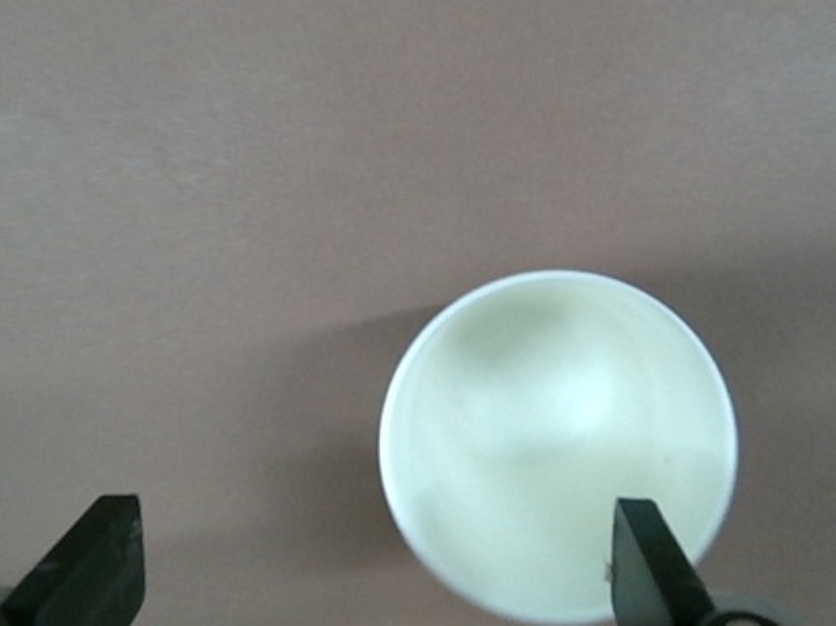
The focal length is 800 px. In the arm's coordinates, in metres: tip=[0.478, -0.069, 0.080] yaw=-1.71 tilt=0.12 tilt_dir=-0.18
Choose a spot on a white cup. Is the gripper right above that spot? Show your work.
White cup: pixel (556, 395)
Where the gripper would land: (395, 444)
Gap right in the image ≈ 0.051 m
Gap up in the image ≈ 0.015 m
Image right, in the arm's axes = (cos(yaw), sin(yaw)) = (cos(-1.71), sin(-1.71)) = (-0.139, -0.990)
Image up, in the arm's axes = (-sin(yaw), cos(yaw)) = (0.990, -0.139)
Move = gap right × image right + gap up × image up = 0.051 × (-0.139, -0.990) + 0.015 × (0.990, -0.139) = (0.008, -0.053) m
Target = tip + move = (0.478, -0.069) + (0.008, -0.053) = (0.486, -0.122) m
Length of the move = √(0.008² + (-0.053)²) = 0.054 m
Lined up (within 0.02 m)? 0.054 ≥ 0.02, so no
